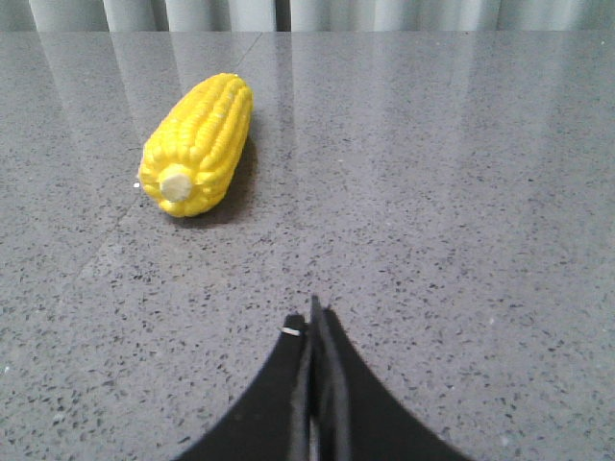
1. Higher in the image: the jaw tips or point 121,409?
the jaw tips
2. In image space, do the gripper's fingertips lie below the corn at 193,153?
yes
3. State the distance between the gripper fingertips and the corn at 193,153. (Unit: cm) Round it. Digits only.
15
